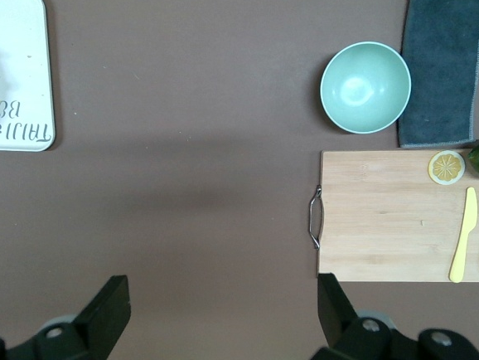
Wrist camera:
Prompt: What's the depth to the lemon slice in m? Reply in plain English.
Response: Roughly 0.53 meters from the viewpoint.

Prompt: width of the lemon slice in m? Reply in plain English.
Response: The lemon slice: about 0.06 meters.

